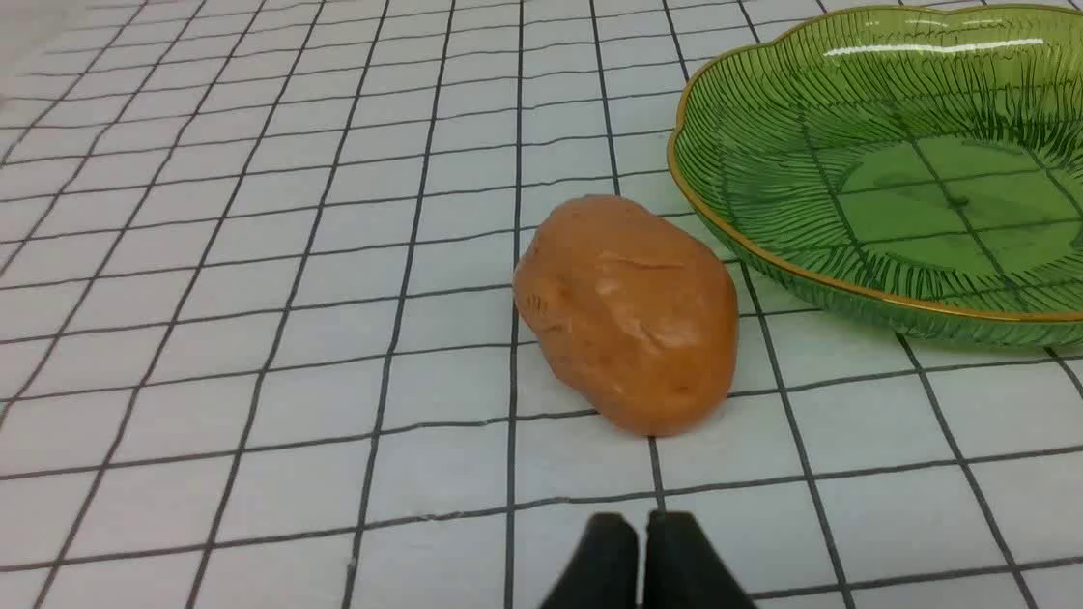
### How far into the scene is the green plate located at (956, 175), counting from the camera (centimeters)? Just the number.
39.7

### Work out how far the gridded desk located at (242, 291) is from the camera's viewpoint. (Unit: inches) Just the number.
14.6

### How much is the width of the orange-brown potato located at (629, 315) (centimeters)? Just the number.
8.3

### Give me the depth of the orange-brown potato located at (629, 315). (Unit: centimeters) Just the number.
26.6

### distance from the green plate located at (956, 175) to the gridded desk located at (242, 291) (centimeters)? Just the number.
31.9

